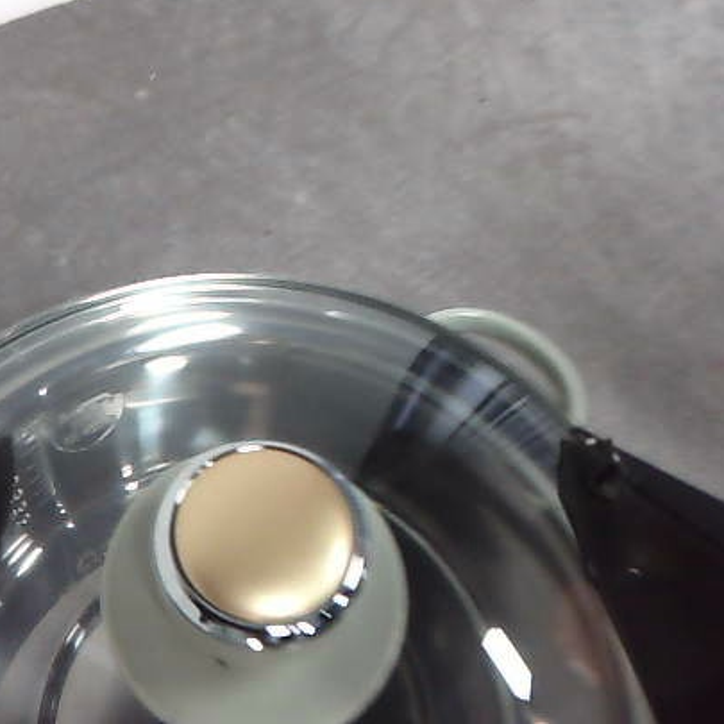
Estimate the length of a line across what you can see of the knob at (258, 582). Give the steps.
Real size ~ 7.2 cm
Opposite edges: (104, 582), (404, 582)
Apparent size = 404 - 104 = 300 px
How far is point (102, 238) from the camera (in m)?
0.48
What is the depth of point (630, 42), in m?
0.69
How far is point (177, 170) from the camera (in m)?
0.53
